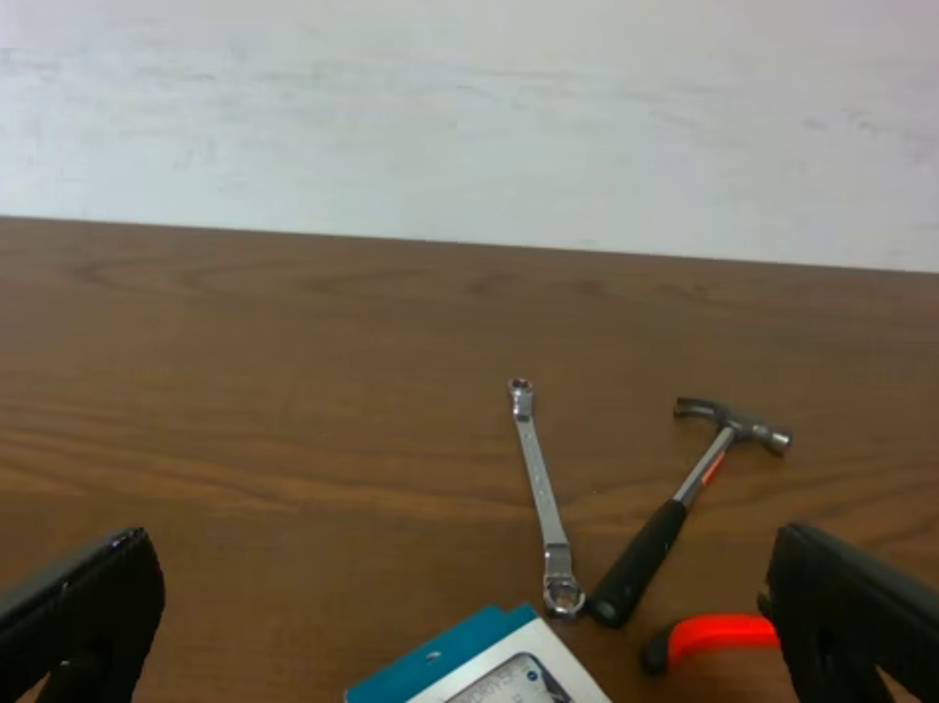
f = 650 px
- alignment offset from the gripper's centerline to the blue-and-white screwdriver-bit packet at <494, 662>: 1.5 cm right; 13.5 cm down.
- claw tip to the silver wrench at <562, 592> distance: 21.5 cm.
- the blue-and-white screwdriver-bit packet at <494, 662> camera distance: 23.8 cm.
